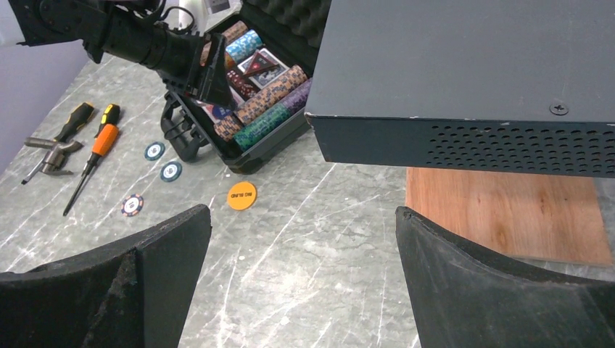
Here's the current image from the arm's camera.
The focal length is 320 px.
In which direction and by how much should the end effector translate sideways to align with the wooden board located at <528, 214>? right 268 mm
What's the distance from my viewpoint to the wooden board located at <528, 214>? 381 mm
